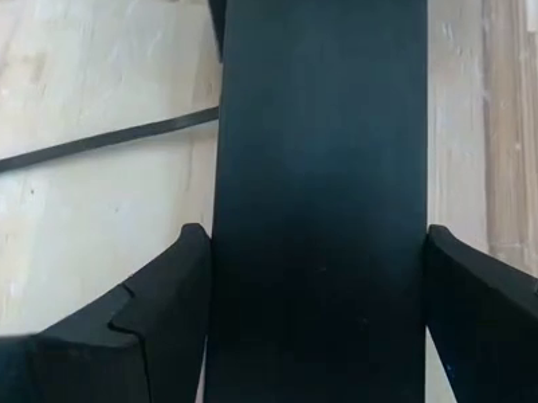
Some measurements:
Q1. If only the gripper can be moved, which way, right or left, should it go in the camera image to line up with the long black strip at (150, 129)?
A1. Left.

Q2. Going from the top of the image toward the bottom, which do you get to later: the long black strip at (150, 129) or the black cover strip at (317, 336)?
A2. The black cover strip.

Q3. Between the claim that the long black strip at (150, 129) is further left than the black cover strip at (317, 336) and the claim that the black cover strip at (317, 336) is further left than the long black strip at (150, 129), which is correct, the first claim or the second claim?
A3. The first claim.

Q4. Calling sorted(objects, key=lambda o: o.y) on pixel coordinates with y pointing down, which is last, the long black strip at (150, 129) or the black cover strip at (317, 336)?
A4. The black cover strip.

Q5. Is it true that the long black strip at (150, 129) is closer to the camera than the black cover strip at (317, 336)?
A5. No.

